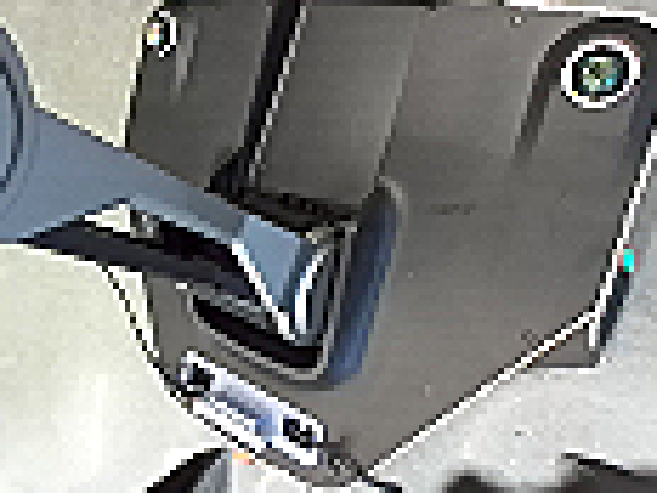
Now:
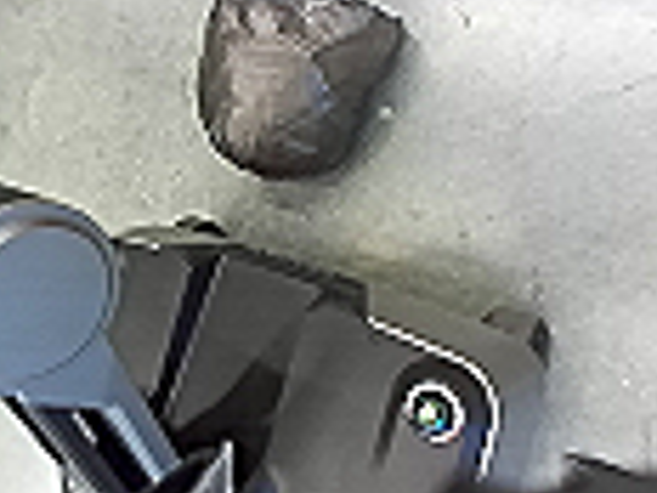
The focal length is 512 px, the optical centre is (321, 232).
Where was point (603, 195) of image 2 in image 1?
out of view
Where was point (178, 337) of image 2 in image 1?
[264, 86]
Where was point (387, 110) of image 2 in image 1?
out of view
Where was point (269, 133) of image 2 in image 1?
out of view
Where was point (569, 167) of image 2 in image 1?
out of view
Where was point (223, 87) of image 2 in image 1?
out of view
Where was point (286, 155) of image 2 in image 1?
out of view
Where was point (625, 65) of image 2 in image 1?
out of view
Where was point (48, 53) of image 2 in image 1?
out of view
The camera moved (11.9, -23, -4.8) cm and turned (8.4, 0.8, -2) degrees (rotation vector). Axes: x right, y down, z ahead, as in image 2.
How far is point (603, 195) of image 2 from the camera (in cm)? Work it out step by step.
In image 1: out of view, so can't triangulate
Estimated depth ≈ 67.0 cm
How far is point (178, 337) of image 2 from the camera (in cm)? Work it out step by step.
In image 1: (264, 86)
Lens distortion: small
Corrected for the turn = (264, 86) rotated by (-8.4, -0.8, 2) degrees = (262, 162)
Disparity in y = 162 - 337 = -175 px
Pixels from centre = 162 - 232 = -70 px
Depth = (focal length * move down - pixels from centre * move ahead) / disparity = (512 * (-23) - (-70) * (-4.8)) / (-175) = (-11776 - 336) / (-175) = -12112 / (-175) = 69.2 cm
